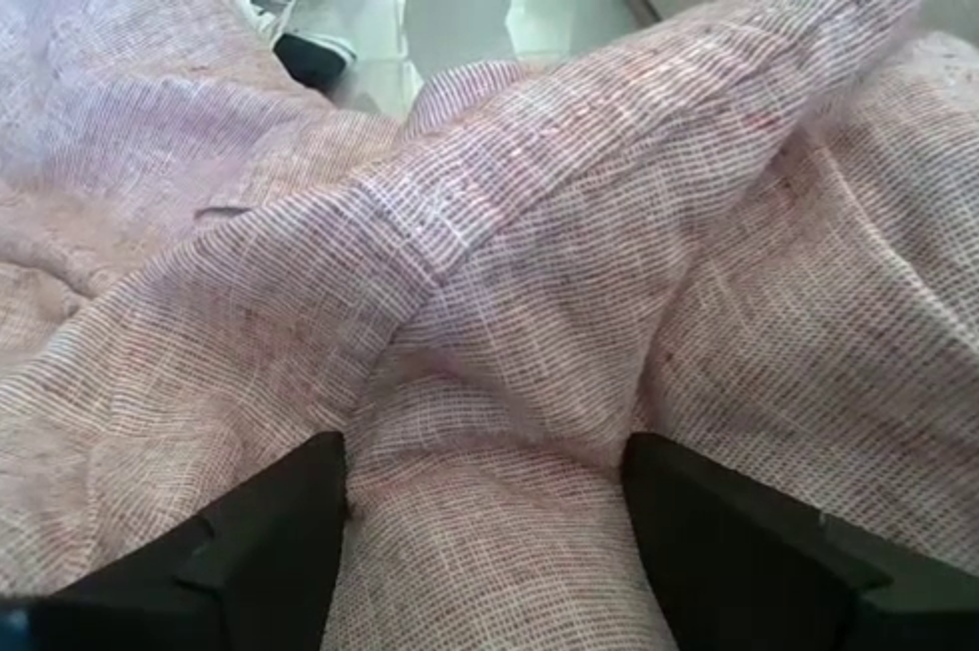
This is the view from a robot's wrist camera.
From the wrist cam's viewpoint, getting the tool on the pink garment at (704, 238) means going up.
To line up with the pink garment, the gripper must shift right.
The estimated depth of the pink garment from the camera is 9.3 cm.
